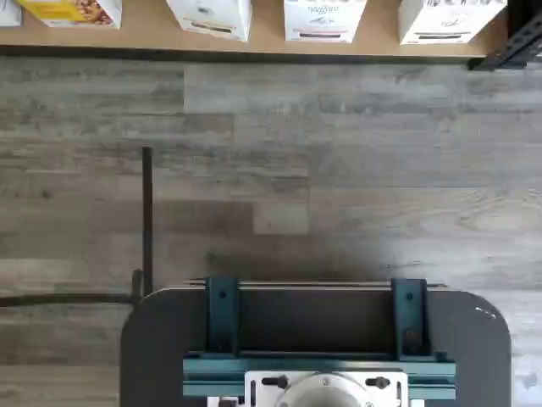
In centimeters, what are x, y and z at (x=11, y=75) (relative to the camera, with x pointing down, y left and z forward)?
(-26.7, 52.2, 100.5)

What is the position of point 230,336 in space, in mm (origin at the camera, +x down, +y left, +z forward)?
(152, 59, 632)

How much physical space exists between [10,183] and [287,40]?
23.66 inches

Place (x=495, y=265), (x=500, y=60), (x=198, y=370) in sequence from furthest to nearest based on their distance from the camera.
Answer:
1. (x=495, y=265)
2. (x=500, y=60)
3. (x=198, y=370)

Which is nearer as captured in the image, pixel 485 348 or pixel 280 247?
pixel 485 348

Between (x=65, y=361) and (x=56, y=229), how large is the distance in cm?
25.7

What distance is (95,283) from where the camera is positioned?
997 millimetres

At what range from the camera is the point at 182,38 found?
0.924 m

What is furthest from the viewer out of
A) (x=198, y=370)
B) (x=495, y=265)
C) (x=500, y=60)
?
(x=495, y=265)

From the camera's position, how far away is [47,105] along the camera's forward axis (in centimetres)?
100.3

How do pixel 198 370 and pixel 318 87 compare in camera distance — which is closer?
pixel 198 370

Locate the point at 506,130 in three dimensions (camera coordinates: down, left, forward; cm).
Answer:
(-15.7, -43.5, 98.2)

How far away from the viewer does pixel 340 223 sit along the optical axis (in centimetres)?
98.4

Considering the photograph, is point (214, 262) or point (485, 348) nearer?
point (485, 348)

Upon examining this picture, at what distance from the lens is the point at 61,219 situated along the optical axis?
100.1 cm

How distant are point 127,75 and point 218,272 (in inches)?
16.67

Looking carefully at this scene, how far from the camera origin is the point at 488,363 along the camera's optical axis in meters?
0.636

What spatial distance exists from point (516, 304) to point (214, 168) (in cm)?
63.2

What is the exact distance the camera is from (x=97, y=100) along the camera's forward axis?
1000 mm

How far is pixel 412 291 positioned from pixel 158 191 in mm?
562

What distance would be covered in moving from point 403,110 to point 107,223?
24.12 inches

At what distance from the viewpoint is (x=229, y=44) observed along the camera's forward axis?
0.923 meters

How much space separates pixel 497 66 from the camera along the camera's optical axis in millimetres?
946
